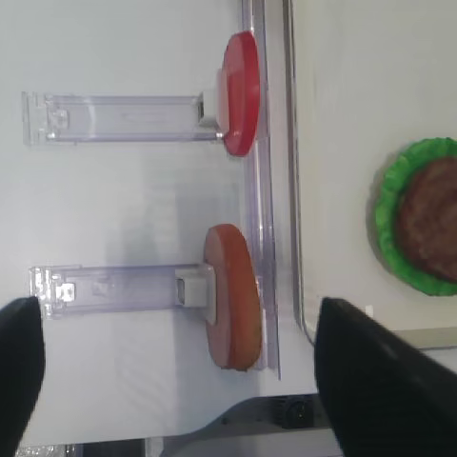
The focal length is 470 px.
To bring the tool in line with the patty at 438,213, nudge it right.
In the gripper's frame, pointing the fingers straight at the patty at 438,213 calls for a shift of 19.1 cm to the right and 5.8 cm down.
